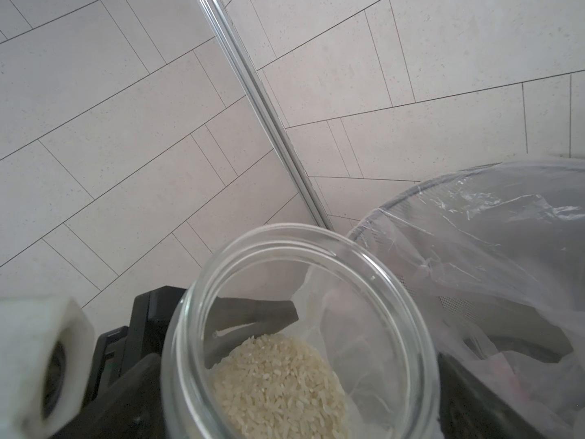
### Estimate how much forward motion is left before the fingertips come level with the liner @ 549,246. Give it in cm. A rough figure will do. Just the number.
14

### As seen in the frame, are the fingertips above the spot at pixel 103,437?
yes

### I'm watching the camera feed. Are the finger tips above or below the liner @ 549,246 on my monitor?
below

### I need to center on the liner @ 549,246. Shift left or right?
right

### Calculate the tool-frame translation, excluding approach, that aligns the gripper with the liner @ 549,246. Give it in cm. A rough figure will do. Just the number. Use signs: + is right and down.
23, 5

